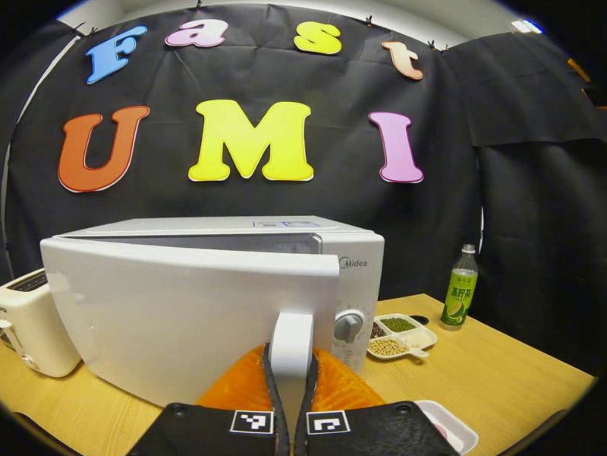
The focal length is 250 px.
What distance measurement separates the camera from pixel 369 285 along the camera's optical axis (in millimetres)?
244

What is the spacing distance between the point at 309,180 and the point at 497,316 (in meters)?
0.92

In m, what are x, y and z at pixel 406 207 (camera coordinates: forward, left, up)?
(0.725, -0.328, 0.079)

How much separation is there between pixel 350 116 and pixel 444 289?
2.515 ft

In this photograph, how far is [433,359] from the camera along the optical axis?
1.032 feet

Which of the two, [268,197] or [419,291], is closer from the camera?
[268,197]

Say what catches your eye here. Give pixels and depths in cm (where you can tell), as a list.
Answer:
- white microwave [356,270]: 23.6 cm
- white toaster [33,332]
- green bottle [458,297]: 38.8 cm

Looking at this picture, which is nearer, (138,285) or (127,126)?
(138,285)

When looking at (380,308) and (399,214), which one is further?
(399,214)

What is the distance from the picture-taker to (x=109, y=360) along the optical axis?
150 millimetres

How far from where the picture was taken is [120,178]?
0.50 metres

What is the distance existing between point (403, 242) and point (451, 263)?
0.25 m

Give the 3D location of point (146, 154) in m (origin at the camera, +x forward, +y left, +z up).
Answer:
(0.528, 0.421, 0.233)

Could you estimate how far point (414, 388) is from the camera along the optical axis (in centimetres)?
24.8

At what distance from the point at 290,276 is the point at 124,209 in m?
0.60

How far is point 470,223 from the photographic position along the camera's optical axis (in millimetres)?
771

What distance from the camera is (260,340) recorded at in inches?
5.50

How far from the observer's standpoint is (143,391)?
6.24 inches
